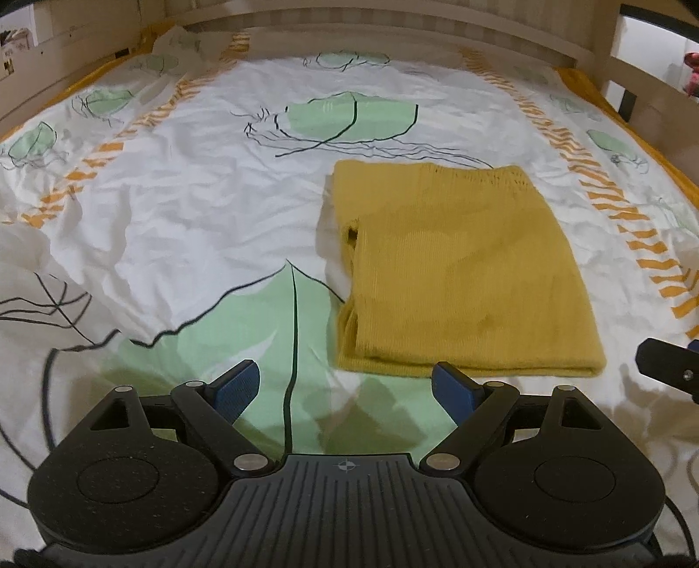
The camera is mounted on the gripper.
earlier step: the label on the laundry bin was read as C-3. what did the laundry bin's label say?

the laundry bin's label said C-3.

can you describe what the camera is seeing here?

a folded mustard-yellow piece of fabric is lying on a wrinkled white sheet with green shapes, black lines and orange stripes. a black gripper with its jaws apart is in the foreground, and a pale raised frame runs around the back.

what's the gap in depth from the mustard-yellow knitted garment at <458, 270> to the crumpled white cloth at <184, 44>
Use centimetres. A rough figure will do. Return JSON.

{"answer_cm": 58}

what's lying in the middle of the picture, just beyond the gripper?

a folded mustard-yellow piece of fabric

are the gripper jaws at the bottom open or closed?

they're open, with a wide gap between them.

